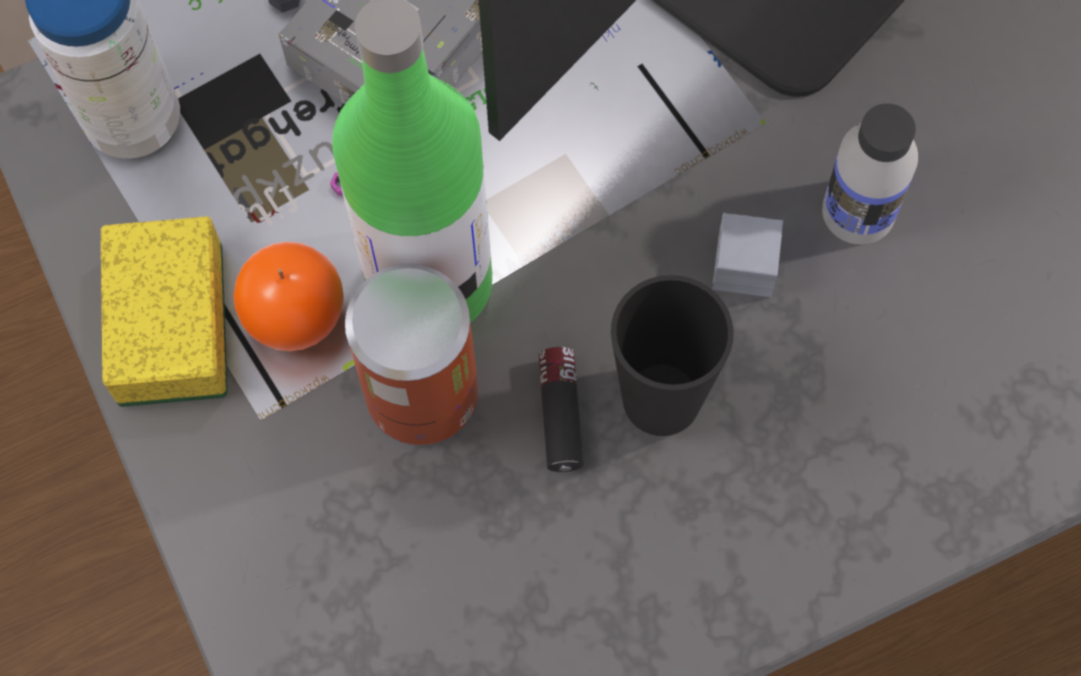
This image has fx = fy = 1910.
Query: Measure the straight-line distance from the sponge seen at column 163, row 312 to the bottle seen at column 871, row 175. I need it in mm.
Result: 411mm.
Query: distance camera the battery seen at column 561, row 410
I need it in mm.
Result: 1096mm.
Query: what is distance of the cube seen at column 747, row 254 to the camera
I need it in mm.
Result: 1113mm.
Query: How far away does the sponge seen at column 163, row 312 sit from the point where this was shot (mm)?
Result: 1097mm.
